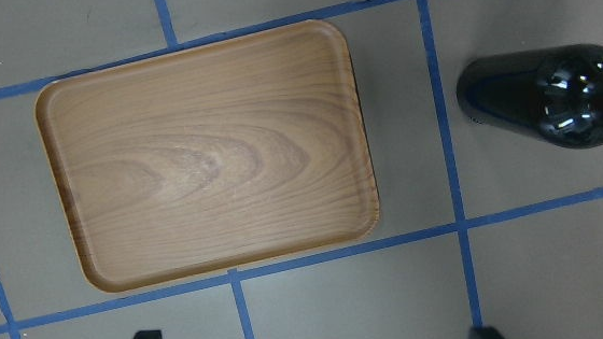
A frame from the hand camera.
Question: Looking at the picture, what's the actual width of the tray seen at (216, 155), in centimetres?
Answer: 31.1

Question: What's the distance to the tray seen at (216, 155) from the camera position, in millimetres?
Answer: 496

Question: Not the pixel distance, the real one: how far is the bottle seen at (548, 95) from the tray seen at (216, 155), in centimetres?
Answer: 29.3

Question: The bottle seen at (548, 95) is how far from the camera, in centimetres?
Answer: 34.4

